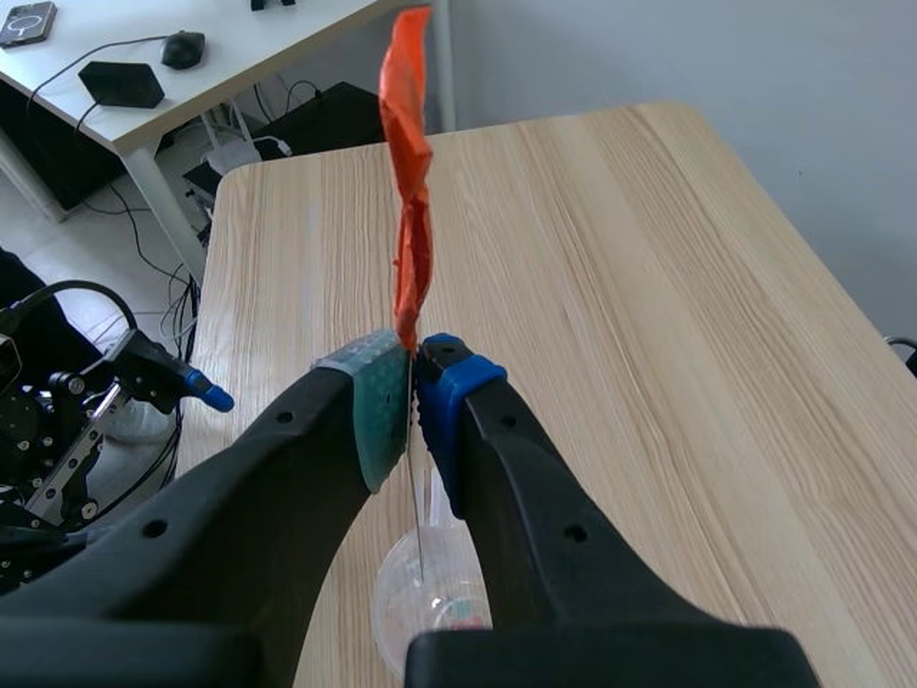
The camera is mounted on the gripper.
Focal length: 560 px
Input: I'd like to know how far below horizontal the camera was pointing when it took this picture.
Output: about 52°
